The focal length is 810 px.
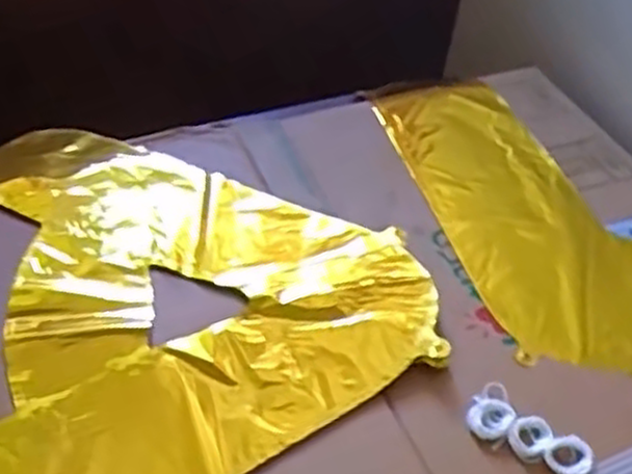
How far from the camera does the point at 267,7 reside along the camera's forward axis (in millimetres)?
1172

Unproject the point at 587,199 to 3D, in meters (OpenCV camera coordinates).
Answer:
(0.223, -0.031, 0.682)

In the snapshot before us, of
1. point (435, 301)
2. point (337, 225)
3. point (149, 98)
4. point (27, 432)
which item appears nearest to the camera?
point (27, 432)

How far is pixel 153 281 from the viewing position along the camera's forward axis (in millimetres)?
576

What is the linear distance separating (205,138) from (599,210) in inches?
13.04

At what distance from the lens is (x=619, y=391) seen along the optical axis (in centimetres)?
54.5

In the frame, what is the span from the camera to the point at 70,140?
68.5 centimetres

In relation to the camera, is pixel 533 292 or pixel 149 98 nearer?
pixel 533 292

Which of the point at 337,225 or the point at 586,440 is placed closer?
the point at 586,440

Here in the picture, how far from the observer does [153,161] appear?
2.192 feet

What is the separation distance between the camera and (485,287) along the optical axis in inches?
24.02

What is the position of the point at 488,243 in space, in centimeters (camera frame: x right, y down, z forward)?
(13.2, 0.5, 63.6)

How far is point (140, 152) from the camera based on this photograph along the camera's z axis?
2.239 ft

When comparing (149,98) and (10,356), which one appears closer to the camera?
(10,356)

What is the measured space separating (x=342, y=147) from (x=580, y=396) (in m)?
0.287

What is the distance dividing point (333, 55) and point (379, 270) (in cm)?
76.7

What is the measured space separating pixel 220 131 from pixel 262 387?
261 millimetres

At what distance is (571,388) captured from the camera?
21.42 inches

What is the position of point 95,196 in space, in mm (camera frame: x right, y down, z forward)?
(-173, -31, 630)

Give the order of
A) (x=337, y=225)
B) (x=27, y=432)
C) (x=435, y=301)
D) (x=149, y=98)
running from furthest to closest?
(x=149, y=98) > (x=337, y=225) > (x=435, y=301) > (x=27, y=432)

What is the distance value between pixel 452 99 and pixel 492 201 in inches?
5.58

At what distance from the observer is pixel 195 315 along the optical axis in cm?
55.3

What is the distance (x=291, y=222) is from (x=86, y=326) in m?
0.171
